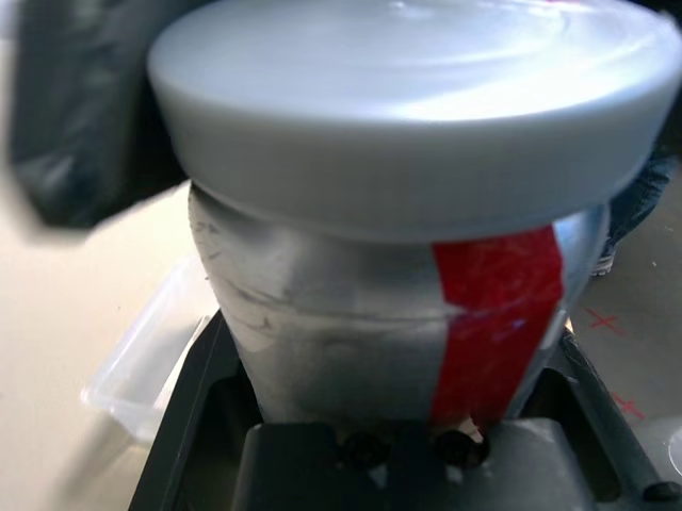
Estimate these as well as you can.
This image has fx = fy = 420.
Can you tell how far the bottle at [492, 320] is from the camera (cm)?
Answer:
5.8 centimeters
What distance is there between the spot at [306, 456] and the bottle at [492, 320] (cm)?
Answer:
3.3 centimeters
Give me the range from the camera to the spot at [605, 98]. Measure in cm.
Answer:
4.6 centimeters
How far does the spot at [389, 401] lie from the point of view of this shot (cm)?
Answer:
6.5 centimeters
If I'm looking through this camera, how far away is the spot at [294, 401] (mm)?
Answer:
71 millimeters
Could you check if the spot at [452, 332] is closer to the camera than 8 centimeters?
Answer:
yes
